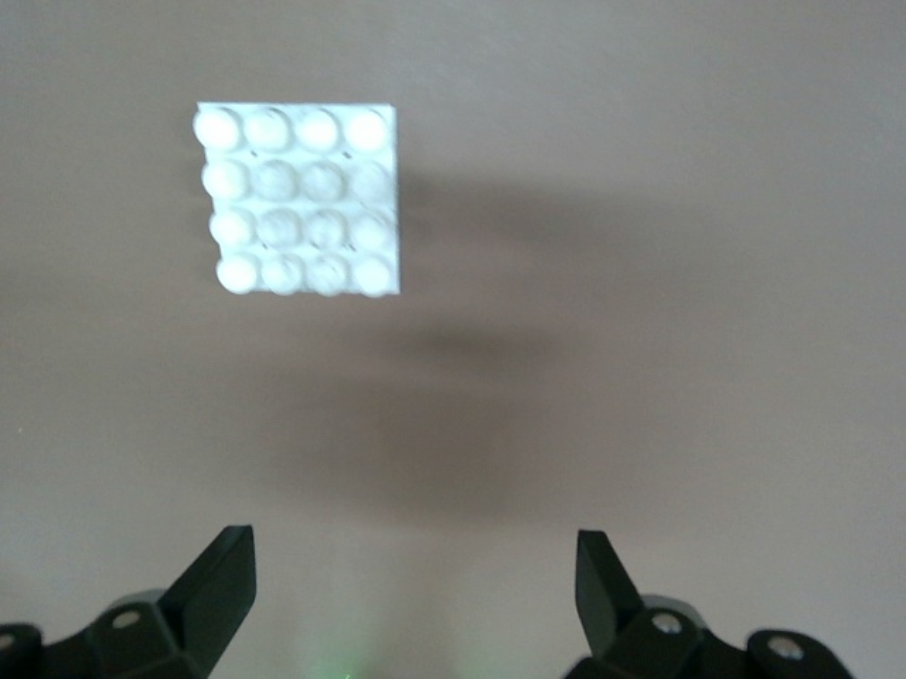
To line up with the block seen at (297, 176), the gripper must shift left.
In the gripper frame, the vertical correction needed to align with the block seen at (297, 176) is 14.6 centimeters up.
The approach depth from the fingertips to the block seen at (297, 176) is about 22.0 centimeters.
